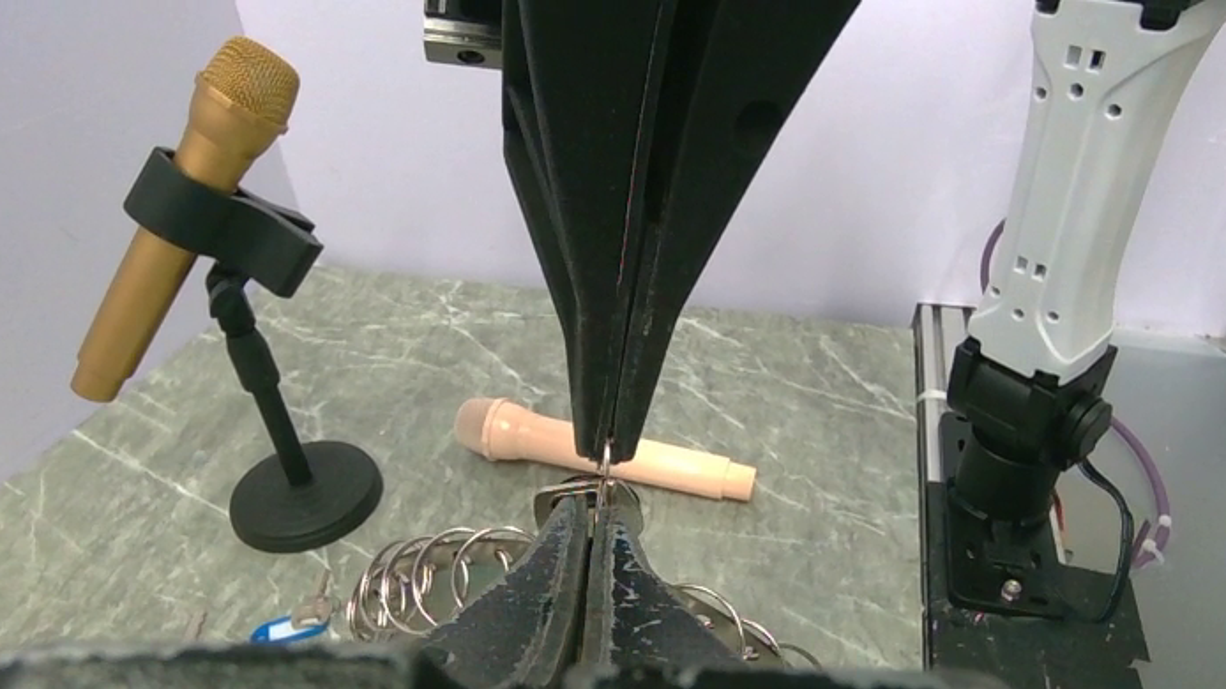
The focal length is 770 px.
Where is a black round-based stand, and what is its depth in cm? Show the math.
Pixel: (290, 520)
Opposite edges: (233, 522), (380, 472)
Apparent size = sqrt((380 - 233)^2 + (522 - 472)^2) = 155 px
Real size ≈ 10.8 cm
Distance from the camera = focal length * real size / apparent size = 770 * 10.8 / 155 = 53.7 cm
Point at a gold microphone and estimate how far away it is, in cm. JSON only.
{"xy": [248, 80], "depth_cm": 40.5}
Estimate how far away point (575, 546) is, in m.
0.116
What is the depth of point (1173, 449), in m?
0.594
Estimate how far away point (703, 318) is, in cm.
77.6
